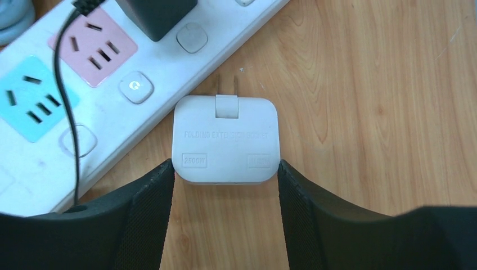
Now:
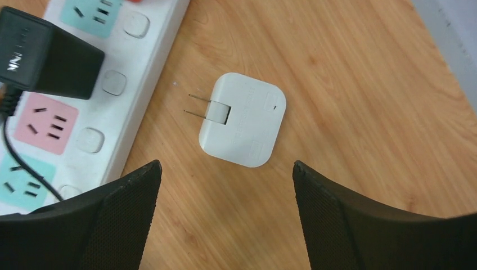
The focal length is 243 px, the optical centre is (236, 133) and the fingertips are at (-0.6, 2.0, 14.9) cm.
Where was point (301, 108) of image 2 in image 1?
[350, 152]
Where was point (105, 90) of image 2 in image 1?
[178, 40]
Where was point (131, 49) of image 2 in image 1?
[227, 11]
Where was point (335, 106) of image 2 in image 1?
[382, 163]
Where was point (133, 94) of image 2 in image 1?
[208, 60]
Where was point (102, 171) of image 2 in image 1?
[132, 128]
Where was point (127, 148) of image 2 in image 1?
[166, 112]
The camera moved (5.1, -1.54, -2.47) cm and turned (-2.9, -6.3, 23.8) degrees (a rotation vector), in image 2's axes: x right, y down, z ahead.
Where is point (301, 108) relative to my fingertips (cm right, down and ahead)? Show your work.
Match in image 1: (350, 152)
Lens distortion: small
With the camera's turn undone = (350, 152) rotated by (2.9, 6.3, -23.8) degrees = (379, 84)
Shift in x = 379 - 301 = 78 px
Pixels from centre = 379 - 236 = 143 px
Depth = (focal length × move right - pixels from centre × move ahead) / shift = (243 × 5.1 - 143 × (-2.47)) / 78 = (1239.3 - (-353.21)) / 78 = 1592.51 / 78 = 20.4 cm
Right of the camera = (x - centre x) × depth / focal length = (301 - 236) × 20.4 / 243 = 5.5 cm
Down from the camera = (y - centre y) × depth / focal length = (108 - 133) × 20.4 / 243 = -2.1 cm
Offset = (right, down, depth) - fingertips = (5.5, -2.1, 20.4) - (-0.6, 2.0, 14.9) = (6.1, -4.1, 5.5) cm
Is that point where the fingertips would close? no
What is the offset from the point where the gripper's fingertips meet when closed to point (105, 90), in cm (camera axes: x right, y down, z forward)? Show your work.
Match in image 1: (178, 40)
Lens distortion: small
With the camera's turn undone = (178, 40) rotated by (2.9, 6.3, -23.8) degrees = (170, 55)
Shift in x = 170 - 105 = 65 px
Pixels from centre = 170 - 236 = -66 px
Depth = (focal length × move right - pixels from centre × move ahead) / shift = (243 × 5.1 - (-66) × (-2.47)) / 65 = (1239.3 - 163.02) / 65 = 1076.28 / 65 = 16.6 cm
Right of the camera = (x - centre x) × depth / focal length = (105 - 236) × 16.6 / 243 = -8.9 cm
Down from the camera = (y - centre y) × depth / focal length = (90 - 133) × 16.6 / 243 = -2.9 cm
Offset = (right, down, depth) - fingertips = (-8.9, -2.9, 16.6) - (-0.6, 2.0, 14.9) = (-8.3, -4.9, 1.7) cm
Is that point where the fingertips would close? no
